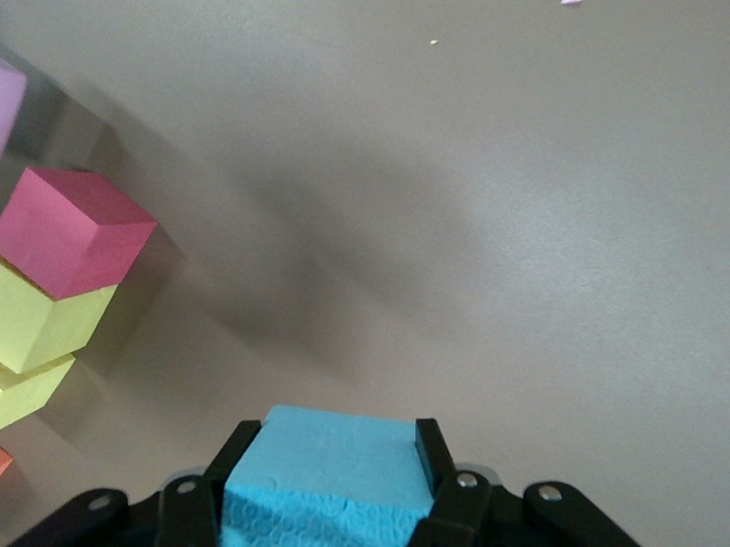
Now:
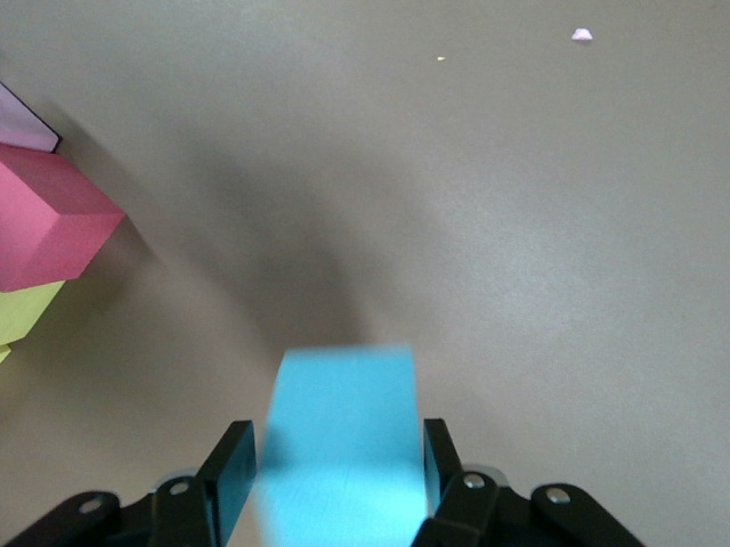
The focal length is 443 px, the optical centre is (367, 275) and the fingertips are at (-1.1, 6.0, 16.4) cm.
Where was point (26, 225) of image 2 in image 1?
[72, 236]
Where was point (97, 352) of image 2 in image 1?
[147, 354]
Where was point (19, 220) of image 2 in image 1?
[65, 232]
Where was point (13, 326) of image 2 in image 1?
[74, 335]
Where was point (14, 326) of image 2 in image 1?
[75, 335]
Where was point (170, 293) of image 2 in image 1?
[205, 296]
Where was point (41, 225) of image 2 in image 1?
[84, 236]
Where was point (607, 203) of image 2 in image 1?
[615, 161]
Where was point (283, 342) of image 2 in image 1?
[311, 343]
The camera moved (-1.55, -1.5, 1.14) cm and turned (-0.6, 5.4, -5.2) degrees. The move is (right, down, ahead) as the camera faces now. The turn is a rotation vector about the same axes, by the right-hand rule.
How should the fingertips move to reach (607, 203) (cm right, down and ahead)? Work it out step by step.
In image 1: (615, 161)
Lens distortion: small
With the camera's turn undone = (615, 161) rotated by (0.6, -5.4, 5.2) degrees = (572, 182)
Disparity in x = 572 - 607 = -35 px
Pixels from centre = 572 - 367 = 205 px
Depth = (focal length * move right - pixels from centre * move ahead) / disparity = (443 * (-1.55) - 205 * 1.14) / (-35) = (-686.65 - 233.7) / (-35) = -920.35 / (-35) = 26.3 cm
Right of the camera: about 14.4 cm
Down from the camera: about -4.3 cm
Offset = (right, down, depth) - fingertips = (14.4, -4.3, 26.3) - (-1.1, 6.0, 16.4) = (15.5, -10.3, 9.9) cm
Is that point where the fingertips would close? no
